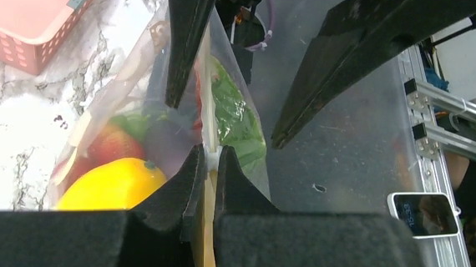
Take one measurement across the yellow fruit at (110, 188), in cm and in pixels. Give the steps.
True size: about 5.6 cm
Edges: (57, 208), (160, 171)
Apparent size = sqrt((160 - 57)^2 + (208 - 171)^2) = 109 px
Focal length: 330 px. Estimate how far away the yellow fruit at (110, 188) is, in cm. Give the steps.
Depth = focal length * true size / apparent size = 330 * 5.6 / 109 = 17.0 cm
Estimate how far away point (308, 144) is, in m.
0.54
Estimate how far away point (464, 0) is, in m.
0.09
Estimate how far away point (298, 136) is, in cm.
53.9
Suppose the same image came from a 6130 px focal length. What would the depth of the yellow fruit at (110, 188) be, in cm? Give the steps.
Depth = focal length * true size / apparent size = 6130 * 5.6 / 109 = 314.9 cm
